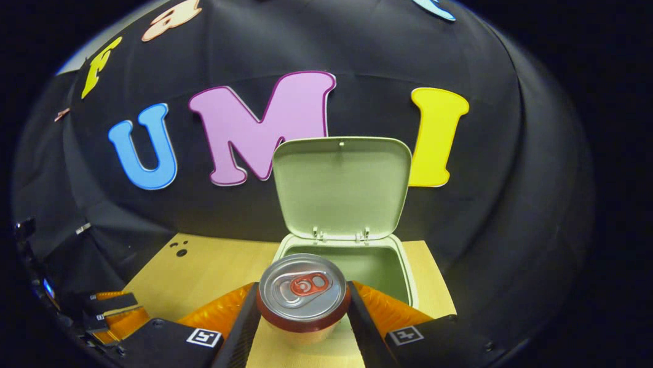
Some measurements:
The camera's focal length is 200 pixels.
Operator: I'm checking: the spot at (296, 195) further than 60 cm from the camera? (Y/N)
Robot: N
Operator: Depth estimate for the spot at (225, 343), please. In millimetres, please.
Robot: About 50 mm.
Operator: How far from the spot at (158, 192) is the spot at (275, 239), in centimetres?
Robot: About 48.3 cm, straight-line.
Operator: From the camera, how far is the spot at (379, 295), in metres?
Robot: Its depth is about 0.111 m.
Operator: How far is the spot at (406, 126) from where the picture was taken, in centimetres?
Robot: Close to 40.8 cm.
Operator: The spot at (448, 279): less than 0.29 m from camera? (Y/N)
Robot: N
